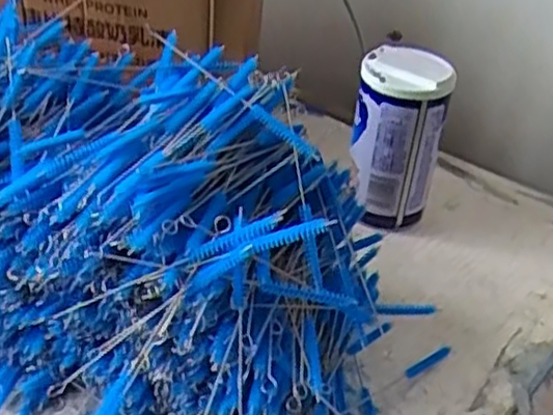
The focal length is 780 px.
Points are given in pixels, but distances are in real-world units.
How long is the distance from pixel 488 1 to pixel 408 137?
225mm

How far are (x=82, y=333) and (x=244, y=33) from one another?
28.9 cm

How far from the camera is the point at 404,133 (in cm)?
53.9

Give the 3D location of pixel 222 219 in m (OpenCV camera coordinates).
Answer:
(-0.025, 0.005, 0.358)

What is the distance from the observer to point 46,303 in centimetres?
40.8

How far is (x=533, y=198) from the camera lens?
0.643m

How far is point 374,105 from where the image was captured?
0.541 meters

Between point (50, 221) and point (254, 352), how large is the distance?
0.115 meters

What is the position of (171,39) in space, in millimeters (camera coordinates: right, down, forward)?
(-63, -101, 474)

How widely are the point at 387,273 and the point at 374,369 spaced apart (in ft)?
0.302

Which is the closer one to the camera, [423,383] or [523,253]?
[423,383]

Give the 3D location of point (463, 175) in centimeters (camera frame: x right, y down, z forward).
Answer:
(15.9, -2.7, 65.7)

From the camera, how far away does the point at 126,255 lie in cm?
36.1

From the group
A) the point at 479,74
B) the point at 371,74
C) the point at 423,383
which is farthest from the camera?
the point at 479,74

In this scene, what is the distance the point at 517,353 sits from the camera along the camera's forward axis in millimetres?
499

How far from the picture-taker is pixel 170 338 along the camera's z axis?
39.0 centimetres

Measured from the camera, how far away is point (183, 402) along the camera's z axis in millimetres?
420

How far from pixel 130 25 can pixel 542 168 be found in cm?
39.7

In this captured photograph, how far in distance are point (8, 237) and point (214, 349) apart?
118 millimetres

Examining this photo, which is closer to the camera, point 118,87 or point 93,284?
point 93,284

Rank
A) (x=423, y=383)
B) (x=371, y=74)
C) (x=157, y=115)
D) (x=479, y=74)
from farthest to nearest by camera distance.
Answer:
(x=479, y=74)
(x=371, y=74)
(x=423, y=383)
(x=157, y=115)

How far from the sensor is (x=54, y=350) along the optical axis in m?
0.425

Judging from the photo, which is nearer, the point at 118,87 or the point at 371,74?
the point at 118,87
